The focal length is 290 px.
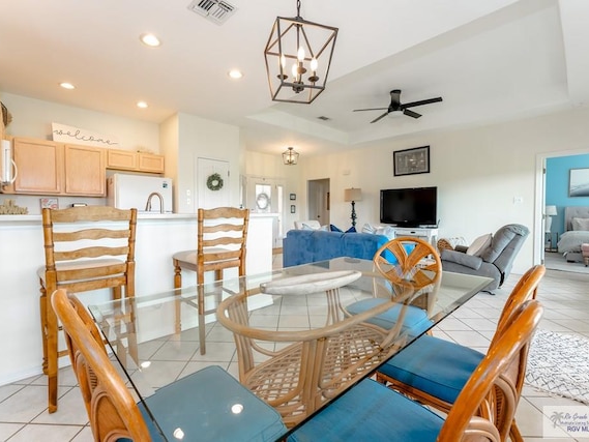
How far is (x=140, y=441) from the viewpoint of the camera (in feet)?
1.54

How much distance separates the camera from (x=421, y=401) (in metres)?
1.05

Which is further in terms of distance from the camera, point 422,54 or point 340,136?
point 340,136

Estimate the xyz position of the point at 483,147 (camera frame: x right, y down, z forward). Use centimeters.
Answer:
(333, -130, 511)

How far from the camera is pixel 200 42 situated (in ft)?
8.22

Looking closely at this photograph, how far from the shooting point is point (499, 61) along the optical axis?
11.1 feet

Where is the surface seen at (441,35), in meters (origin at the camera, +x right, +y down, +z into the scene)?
(1.30, -1.64, 2.56)

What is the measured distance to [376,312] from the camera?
1349 millimetres

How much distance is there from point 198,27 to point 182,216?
1.54 metres

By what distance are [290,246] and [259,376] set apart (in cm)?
359

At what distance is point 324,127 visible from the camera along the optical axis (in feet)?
19.3

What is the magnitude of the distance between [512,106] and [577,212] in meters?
3.63

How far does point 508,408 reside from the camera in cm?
61

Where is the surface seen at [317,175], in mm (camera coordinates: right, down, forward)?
(613, -1246, 7815)

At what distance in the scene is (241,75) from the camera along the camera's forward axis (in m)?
3.11

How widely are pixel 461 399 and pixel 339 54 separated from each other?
2851mm

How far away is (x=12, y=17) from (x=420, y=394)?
3.62 m

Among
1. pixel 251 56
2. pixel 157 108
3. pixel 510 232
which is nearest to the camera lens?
pixel 251 56

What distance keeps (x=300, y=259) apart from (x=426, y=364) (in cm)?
331

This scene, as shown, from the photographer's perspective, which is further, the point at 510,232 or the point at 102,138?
the point at 102,138

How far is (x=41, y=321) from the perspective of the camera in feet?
5.52

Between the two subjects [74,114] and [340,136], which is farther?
[340,136]

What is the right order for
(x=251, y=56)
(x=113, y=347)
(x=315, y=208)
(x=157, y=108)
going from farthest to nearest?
(x=315, y=208) → (x=157, y=108) → (x=251, y=56) → (x=113, y=347)
